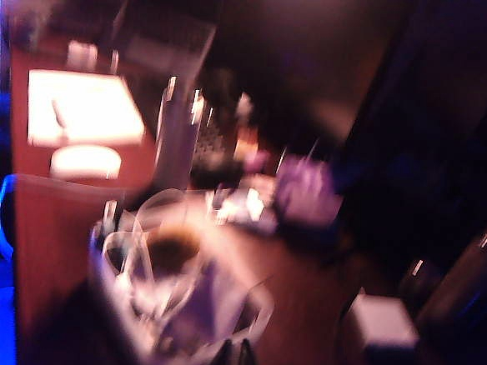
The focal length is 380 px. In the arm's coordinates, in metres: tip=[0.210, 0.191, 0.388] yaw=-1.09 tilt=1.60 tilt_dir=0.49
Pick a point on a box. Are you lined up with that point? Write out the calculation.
Box: at (255, 313)
Going straight down, the gripper lands: below the image
Gap right in the image ≈ 0.056 m
Gap up in the image ≈ 0.247 m
Image right, in the arm's axes = (cos(yaw), sin(yaw)) = (cos(-1.09), sin(-1.09)) = (0.462, -0.887)
Image up, in the arm's axes = (-sin(yaw), cos(yaw)) = (0.887, 0.462)
Move = gap right · image right + gap up · image up = 0.056 · (0.462, -0.887) + 0.247 · (0.887, 0.462) = (0.245, 0.064) m
Goal = tip + move = (0.210, 0.191) + (0.245, 0.064) = (0.455, 0.255) m
Distance to move = √(0.245² + 0.064²) = 0.253 m
Lined up (within 0.02 m)? 0.253 ≥ 0.02, so no
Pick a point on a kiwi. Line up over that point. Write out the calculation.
Kiwi: at (171, 247)
Going straight down, the gripper lands: below the image
Gap right in the image ≈ -0.060 m
Gap up in the image ≈ 0.311 m
Image right, in the arm's axes = (cos(yaw), sin(yaw)) = (cos(-1.09), sin(-1.09)) = (0.462, -0.887)
Image up, in the arm's axes = (-sin(yaw), cos(yaw)) = (0.887, 0.462)
Move = gap right · image right + gap up · image up = -0.060 · (0.462, -0.887) + 0.311 · (0.887, 0.462) = (0.248, 0.197) m
Goal = tip + move = (0.210, 0.191) + (0.248, 0.197) = (0.458, 0.388) m
Distance to move = √(0.248² + 0.197²) = 0.317 m
Already lined up (within 0.02 m)? 0.317 ≥ 0.02, so no
